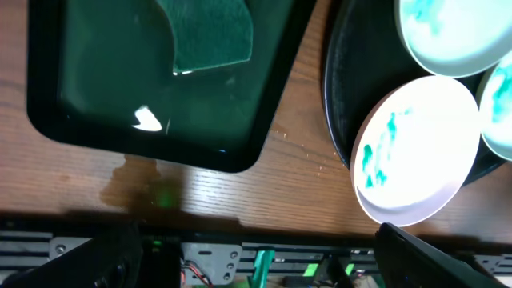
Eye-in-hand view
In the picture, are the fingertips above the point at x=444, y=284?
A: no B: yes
B
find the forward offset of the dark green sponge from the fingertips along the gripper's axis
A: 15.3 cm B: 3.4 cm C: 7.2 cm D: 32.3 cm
A
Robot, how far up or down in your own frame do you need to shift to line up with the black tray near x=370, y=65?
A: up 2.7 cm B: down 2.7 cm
A
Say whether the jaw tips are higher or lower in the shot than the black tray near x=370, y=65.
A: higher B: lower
B
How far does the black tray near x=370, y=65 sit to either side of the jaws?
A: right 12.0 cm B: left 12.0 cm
A
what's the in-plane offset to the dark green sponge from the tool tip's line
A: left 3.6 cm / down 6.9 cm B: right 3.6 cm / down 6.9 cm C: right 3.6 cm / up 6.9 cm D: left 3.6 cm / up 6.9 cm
D
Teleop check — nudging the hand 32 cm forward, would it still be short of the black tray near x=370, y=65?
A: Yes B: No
B
